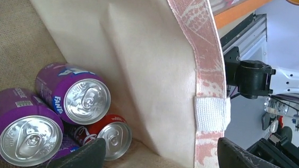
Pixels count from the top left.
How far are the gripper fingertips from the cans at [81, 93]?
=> 12.9 centimetres.
